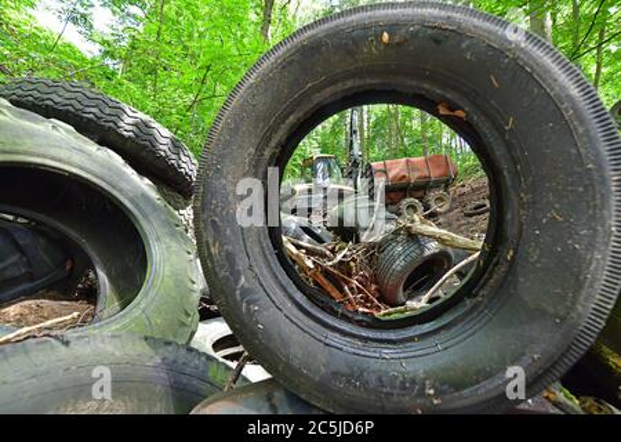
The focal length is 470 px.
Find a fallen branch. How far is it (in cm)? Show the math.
Pixel: (431, 290)
Opposite edges: (377, 315), (479, 254)
Apparent span = √((479 − 377)² + (315 − 254)²) = 119 px
Actual span ≈ 62.7 cm
Depth = focal length × actual span / apparent span = 470 × 62.7 / 119 = 247.6 cm
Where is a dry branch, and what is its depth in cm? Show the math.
Pixel: (440, 235)
Opposite edges: (403, 224), (480, 247)
Apparent span = √((480 − 403)² + (247 − 224)²) = 80 px
Actual span ≈ 51.1 cm
Depth = focal length × actual span / apparent span = 470 × 51.1 / 80 = 300.2 cm
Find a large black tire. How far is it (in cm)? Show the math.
Pixel: (410, 267)
Opposite edges: (380, 287), (442, 247)
Apparent span = √((442 − 380)² + (287 − 247)²) = 74 px
Actual span ≈ 52.0 cm
Depth = focal length × actual span / apparent span = 470 × 52.0 / 74 = 330.3 cm
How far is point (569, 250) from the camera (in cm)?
136.4
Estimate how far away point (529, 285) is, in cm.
140.8
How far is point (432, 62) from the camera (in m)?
1.44
